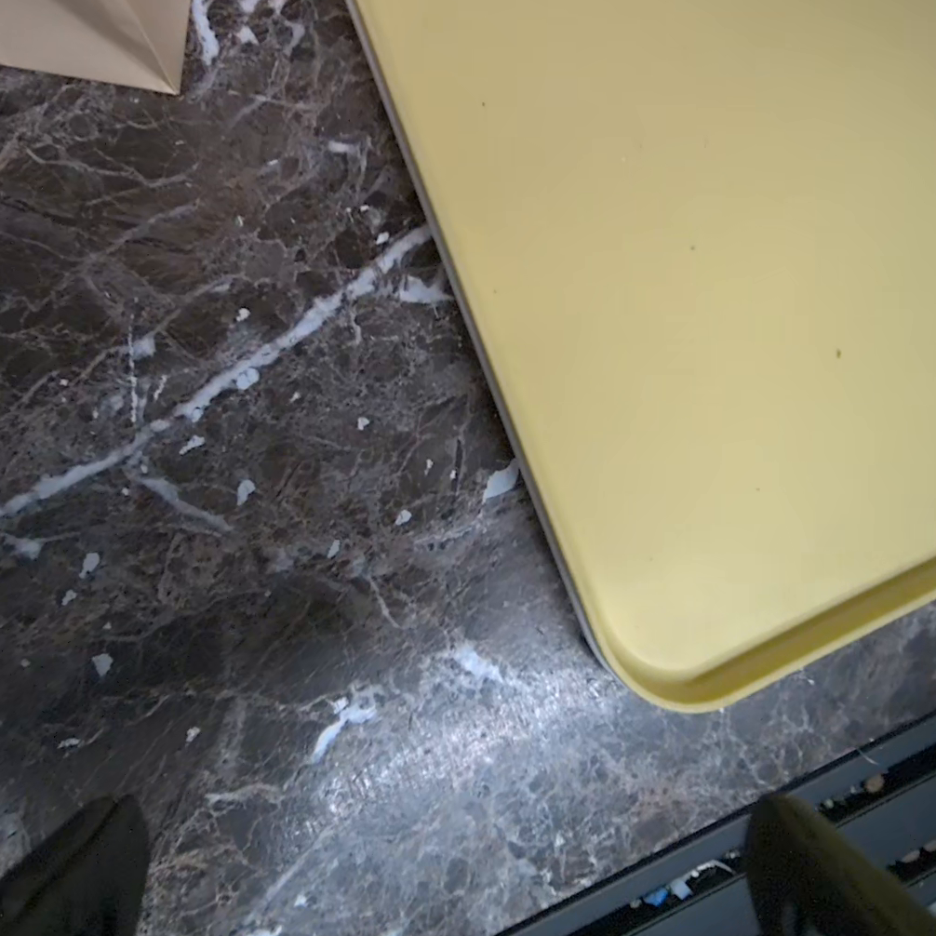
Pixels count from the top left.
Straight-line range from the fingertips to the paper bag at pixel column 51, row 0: 22.7 cm.
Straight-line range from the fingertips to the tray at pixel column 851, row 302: 22.8 cm.
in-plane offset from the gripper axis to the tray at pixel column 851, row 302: Right 14.9 cm / up 3.7 cm.
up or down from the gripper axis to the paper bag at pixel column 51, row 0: Up.
